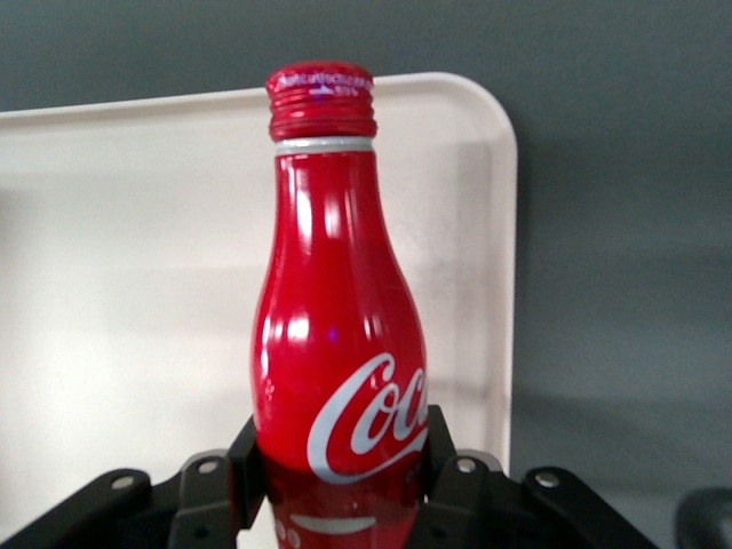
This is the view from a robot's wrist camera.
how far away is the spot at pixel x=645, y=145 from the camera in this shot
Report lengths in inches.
about 6.6 in
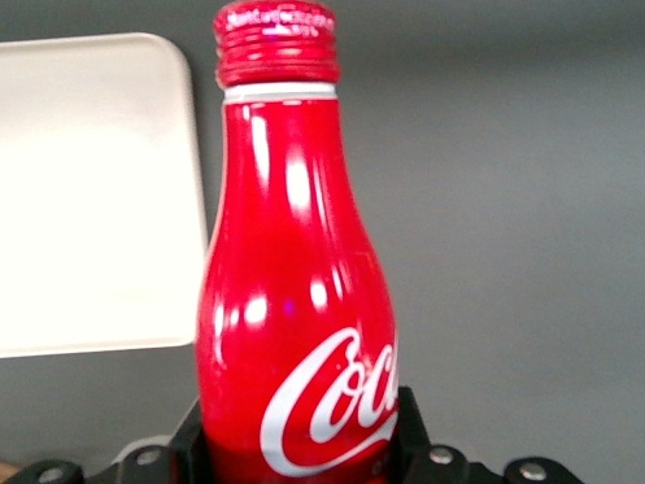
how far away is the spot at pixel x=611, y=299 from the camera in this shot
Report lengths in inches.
about 17.4 in
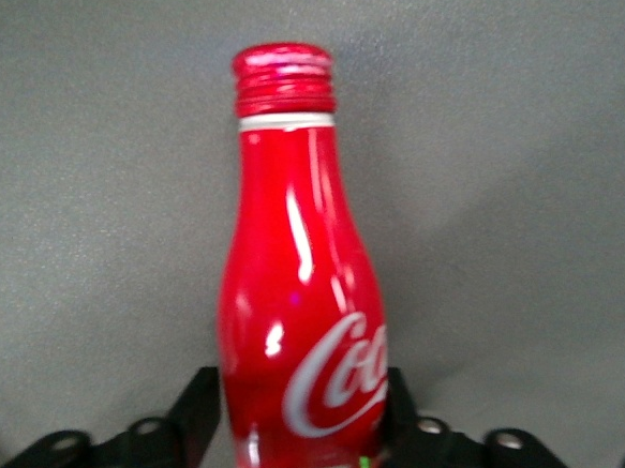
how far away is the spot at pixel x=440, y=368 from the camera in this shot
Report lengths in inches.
about 6.1 in
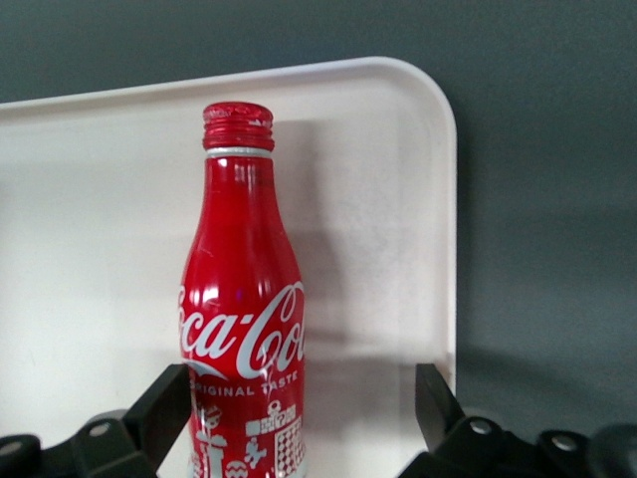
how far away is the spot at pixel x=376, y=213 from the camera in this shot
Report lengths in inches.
about 6.8 in
